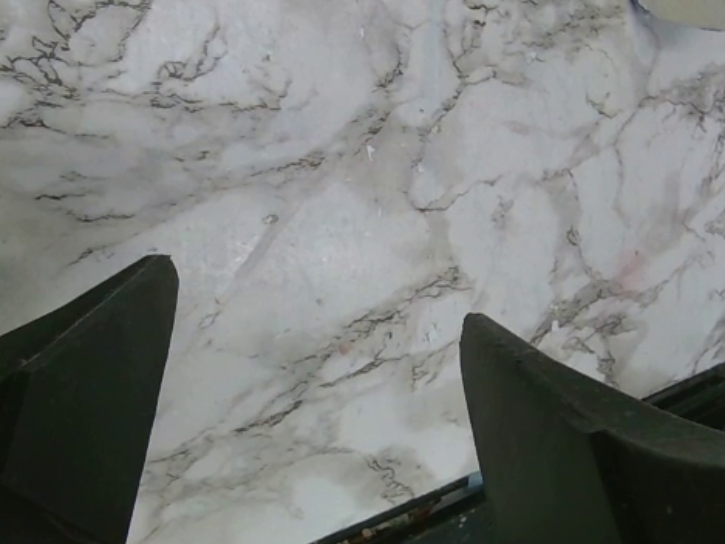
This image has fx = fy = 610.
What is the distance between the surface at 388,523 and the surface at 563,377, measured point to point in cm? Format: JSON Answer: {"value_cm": 23.3}
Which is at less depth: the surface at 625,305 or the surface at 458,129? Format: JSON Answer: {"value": "surface at 458,129"}
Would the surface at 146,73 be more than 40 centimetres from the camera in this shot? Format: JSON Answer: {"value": false}
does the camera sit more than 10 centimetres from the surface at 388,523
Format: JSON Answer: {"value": true}
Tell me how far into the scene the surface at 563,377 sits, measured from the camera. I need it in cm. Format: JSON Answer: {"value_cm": 10.2}
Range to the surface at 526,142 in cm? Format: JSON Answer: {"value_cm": 29.9}
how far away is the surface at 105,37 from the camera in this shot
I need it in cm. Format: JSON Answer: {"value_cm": 17.9}
